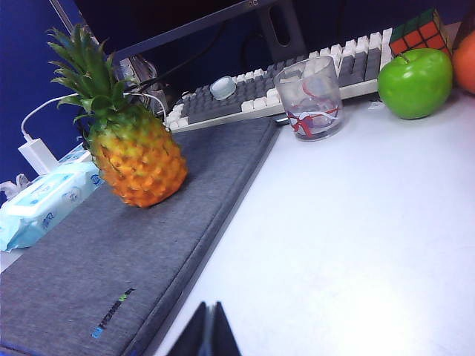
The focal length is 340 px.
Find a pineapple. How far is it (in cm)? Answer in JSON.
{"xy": [137, 157], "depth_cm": 40.4}
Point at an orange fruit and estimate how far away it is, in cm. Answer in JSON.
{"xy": [464, 55], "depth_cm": 37.5}
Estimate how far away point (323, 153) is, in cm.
43.2
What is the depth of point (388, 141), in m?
0.400
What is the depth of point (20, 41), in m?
0.735
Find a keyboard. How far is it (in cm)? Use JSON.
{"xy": [358, 61], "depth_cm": 50.1}
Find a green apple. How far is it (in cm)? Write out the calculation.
Position in the image: (414, 83)
Edge pixels: (415, 49), (415, 118)
Span in the image = 118 − 49 = 69 px
True span ≈ 8.2 cm
Distance = focal length × true span / span in the image = 340 × 8.2 / 69 = 40.4 cm
